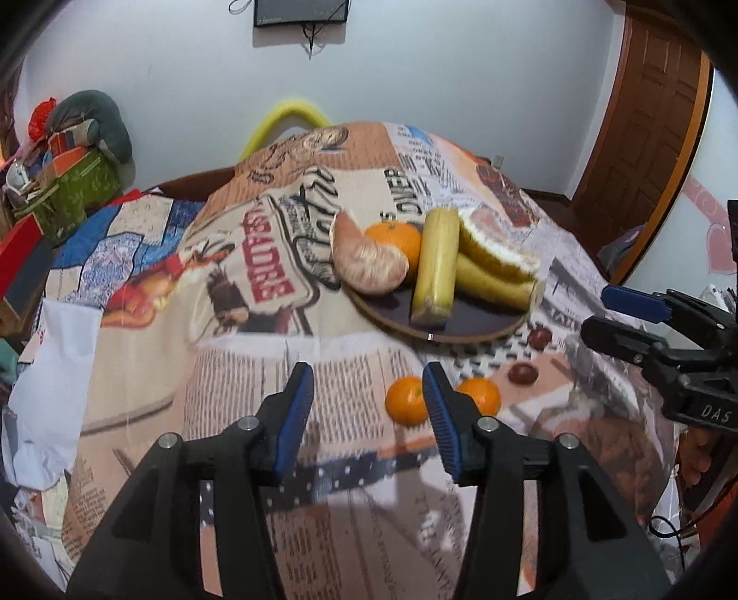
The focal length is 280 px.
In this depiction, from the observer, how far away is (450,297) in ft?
0.718

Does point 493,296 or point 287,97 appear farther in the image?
point 287,97

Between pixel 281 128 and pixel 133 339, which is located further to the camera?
pixel 281 128

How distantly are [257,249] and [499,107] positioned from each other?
1714 millimetres

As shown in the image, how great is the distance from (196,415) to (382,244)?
20.1 centimetres

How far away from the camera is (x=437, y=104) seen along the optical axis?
1.234 metres

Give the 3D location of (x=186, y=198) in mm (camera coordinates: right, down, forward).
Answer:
(-564, -306, 701)

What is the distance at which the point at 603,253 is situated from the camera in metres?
1.362

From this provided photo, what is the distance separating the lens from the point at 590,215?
5.395ft

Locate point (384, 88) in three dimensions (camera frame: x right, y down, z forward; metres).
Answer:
(0.070, -1.030, 1.123)

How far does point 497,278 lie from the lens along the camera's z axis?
23.4 centimetres

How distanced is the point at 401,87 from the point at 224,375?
148.2 cm

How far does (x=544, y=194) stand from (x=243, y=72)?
2.210 m

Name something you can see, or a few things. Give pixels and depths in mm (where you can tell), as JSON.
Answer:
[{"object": "peeled pomelo segment", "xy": [366, 265], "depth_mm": 236}, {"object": "banana", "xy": [436, 265], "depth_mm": 226}, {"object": "wooden door", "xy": [646, 138]}, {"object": "dark round plate", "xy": [479, 325], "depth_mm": 239}, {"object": "newspaper-print tablecloth", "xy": [138, 369], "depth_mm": 193}]

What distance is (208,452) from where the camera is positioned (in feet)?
0.207

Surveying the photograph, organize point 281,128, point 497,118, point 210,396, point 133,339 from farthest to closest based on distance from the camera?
1. point 497,118
2. point 281,128
3. point 133,339
4. point 210,396

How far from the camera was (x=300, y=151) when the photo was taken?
0.505 m

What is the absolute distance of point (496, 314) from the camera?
252 mm
